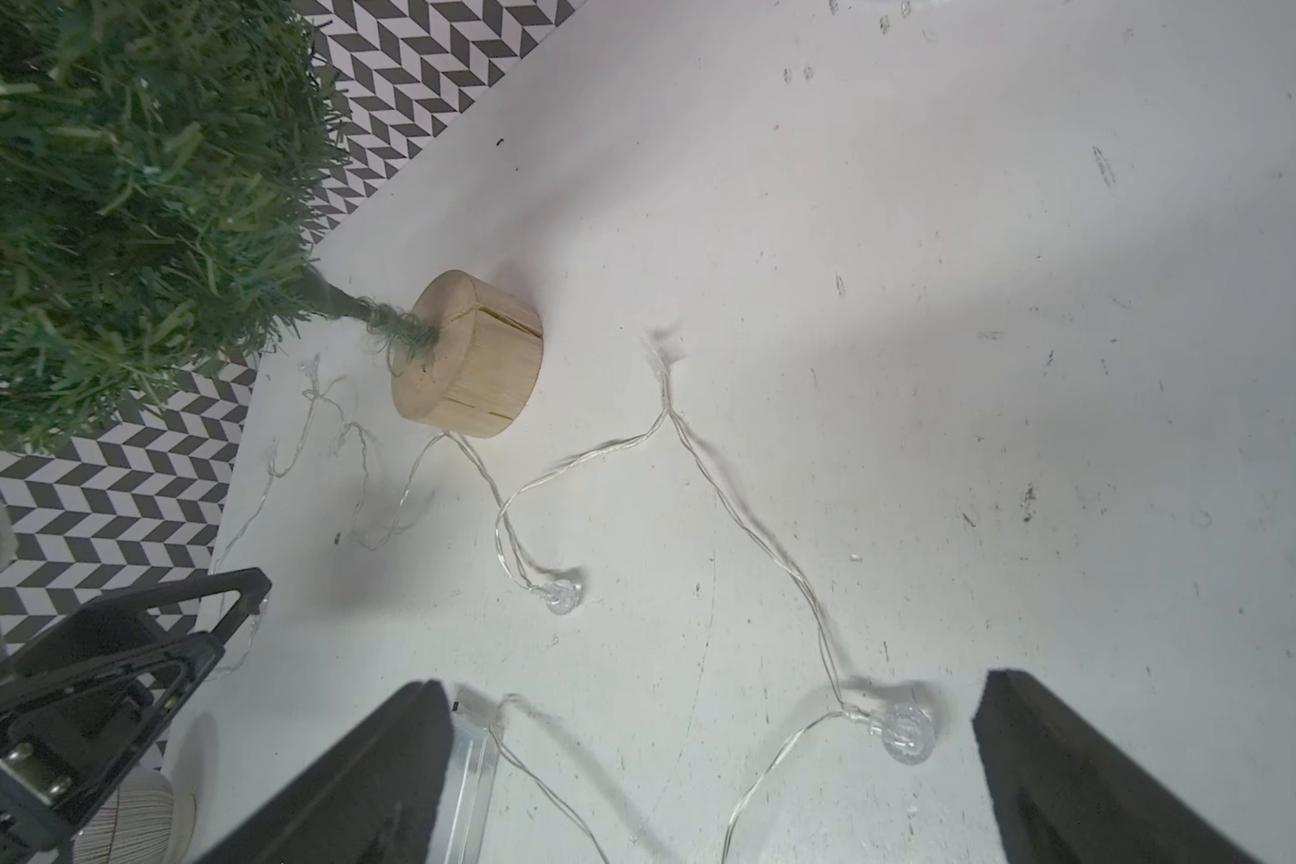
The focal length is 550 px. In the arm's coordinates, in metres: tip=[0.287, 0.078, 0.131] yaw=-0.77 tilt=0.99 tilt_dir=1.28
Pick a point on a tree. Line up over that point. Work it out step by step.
Tree: pixel (89, 188)
Going straight down, the gripper lands at: (870, 663)
Gap right in the image ≈ -0.169 m
Gap up in the image ≈ 0.130 m
Image right, in the arm's axes = (cos(yaw), sin(yaw)) = (cos(-0.77), sin(-0.77)) = (0.718, -0.696)
Image up, in the arm's axes = (-sin(yaw), cos(yaw)) = (0.696, 0.718)
Move = gap right · image right + gap up · image up = -0.169 · (0.718, -0.696) + 0.130 · (0.696, 0.718) = (-0.031, 0.211) m
Goal = tip + move = (0.287, 0.078) + (-0.031, 0.211) = (0.256, 0.289) m
Distance to move = √((-0.031)² + 0.211²) = 0.213 m
Lined up before moving (within 0.02 m)? 0.213 ≥ 0.02, so no
